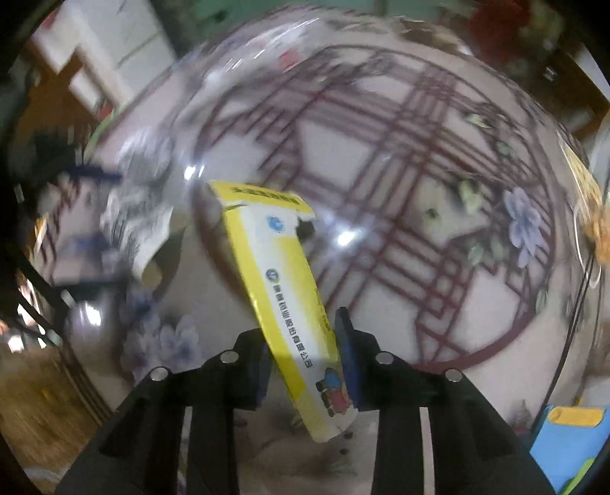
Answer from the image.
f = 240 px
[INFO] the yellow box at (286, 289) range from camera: 9.8 cm.
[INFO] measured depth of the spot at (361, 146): 18.6 cm.
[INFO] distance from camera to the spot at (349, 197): 17.4 cm.
